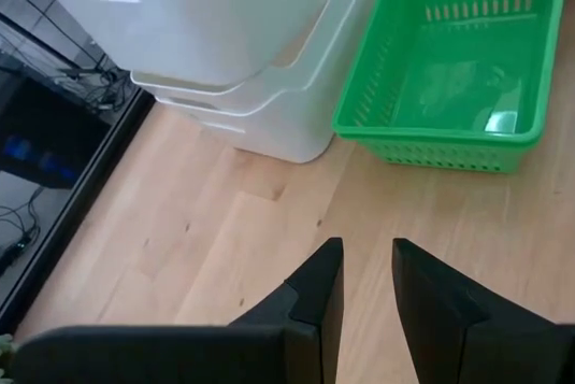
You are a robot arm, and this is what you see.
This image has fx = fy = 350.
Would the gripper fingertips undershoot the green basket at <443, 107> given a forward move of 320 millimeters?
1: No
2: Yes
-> 1: No
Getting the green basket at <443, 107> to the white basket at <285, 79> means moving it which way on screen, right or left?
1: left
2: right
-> 1: left
